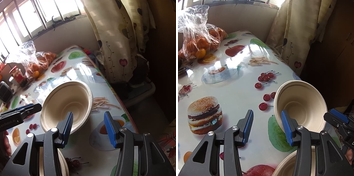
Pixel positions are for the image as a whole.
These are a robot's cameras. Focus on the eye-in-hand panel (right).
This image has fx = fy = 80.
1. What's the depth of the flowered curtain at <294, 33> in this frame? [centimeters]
~33.4 cm
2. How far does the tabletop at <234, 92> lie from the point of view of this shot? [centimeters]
~18.7 cm
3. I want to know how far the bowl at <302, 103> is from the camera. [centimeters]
~19.6 cm
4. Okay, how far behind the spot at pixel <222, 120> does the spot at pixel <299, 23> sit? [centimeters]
~14.5 cm
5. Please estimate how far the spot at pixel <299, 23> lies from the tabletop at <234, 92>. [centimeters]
~41.3 cm
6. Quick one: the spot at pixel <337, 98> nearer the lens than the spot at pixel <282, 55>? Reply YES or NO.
NO
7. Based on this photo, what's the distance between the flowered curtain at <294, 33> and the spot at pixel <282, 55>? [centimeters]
~13.8 cm
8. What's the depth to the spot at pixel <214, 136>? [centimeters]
~5.9 cm
